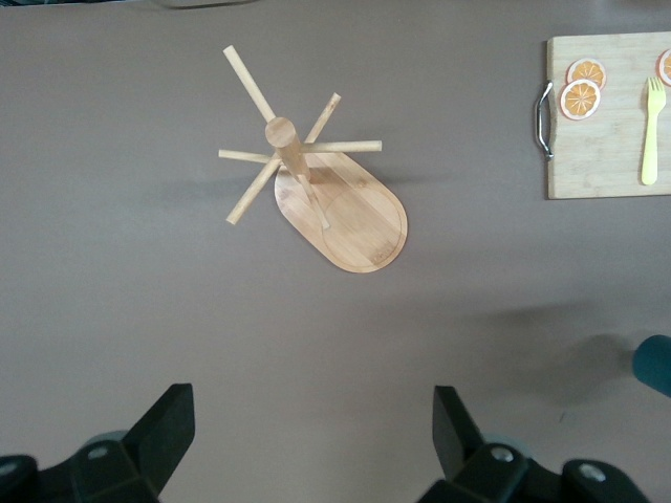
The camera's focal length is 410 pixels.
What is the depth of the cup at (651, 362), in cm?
60.7
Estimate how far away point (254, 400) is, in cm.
63.9
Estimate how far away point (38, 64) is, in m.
0.592
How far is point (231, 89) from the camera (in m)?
0.603
